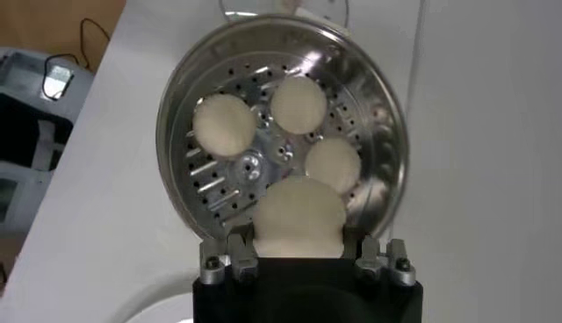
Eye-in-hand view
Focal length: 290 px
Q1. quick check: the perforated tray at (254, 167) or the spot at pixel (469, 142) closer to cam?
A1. the perforated tray at (254, 167)

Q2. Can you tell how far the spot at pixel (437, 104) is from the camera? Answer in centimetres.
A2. approx. 61.5 centimetres

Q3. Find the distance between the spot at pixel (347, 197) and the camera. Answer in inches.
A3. approx. 15.7 inches

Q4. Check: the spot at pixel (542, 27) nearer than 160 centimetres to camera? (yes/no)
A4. yes

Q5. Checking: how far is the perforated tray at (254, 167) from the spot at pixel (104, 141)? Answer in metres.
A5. approx. 0.273 metres

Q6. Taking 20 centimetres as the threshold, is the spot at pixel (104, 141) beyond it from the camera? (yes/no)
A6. yes

